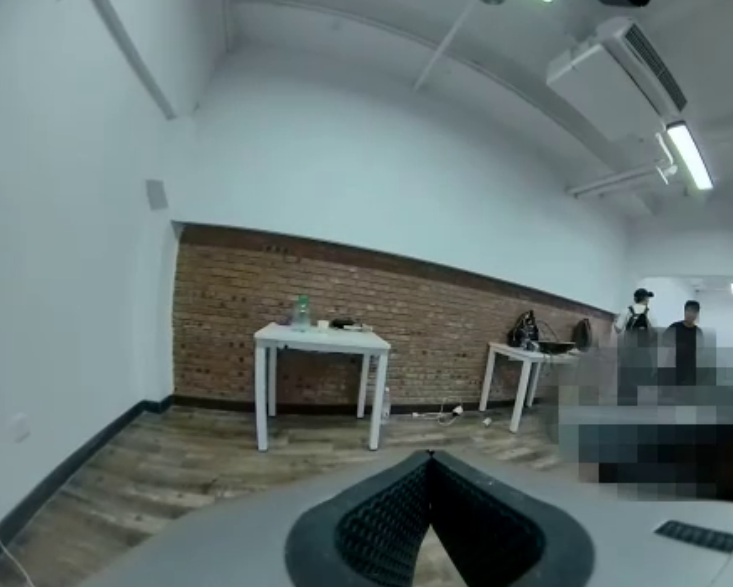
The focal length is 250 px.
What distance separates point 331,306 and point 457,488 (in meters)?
2.045

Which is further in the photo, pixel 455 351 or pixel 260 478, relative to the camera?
pixel 455 351

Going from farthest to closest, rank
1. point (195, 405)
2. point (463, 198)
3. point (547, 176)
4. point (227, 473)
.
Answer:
point (547, 176)
point (463, 198)
point (195, 405)
point (227, 473)

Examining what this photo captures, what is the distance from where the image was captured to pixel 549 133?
84.09 inches

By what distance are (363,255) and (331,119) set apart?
115.6cm

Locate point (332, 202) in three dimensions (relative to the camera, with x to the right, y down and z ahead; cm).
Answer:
(-26.8, -69.8, 197.1)

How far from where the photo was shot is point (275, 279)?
6.598ft

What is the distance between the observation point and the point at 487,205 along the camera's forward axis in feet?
7.366

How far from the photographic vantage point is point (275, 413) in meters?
1.966

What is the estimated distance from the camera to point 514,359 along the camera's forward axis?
244.1 centimetres

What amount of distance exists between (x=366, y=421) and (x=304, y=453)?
66.0 centimetres

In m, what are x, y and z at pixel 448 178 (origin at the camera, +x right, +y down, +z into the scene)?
(0.700, -1.065, 2.166)

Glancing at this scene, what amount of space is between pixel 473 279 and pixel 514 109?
1.815 meters

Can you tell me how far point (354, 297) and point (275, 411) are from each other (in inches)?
45.08

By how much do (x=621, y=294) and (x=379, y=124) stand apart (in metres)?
4.178

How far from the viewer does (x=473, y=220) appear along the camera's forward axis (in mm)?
2209

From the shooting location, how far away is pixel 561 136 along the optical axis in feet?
6.893

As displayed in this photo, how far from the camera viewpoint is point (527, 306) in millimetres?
2488

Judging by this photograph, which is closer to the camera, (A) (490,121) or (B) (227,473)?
(B) (227,473)

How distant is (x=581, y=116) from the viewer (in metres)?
1.809

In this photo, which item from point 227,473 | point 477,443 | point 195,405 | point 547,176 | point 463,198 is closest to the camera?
point 227,473

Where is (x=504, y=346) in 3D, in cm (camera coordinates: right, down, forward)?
(138.1, 52.0, 227.8)

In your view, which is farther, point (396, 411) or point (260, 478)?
point (396, 411)
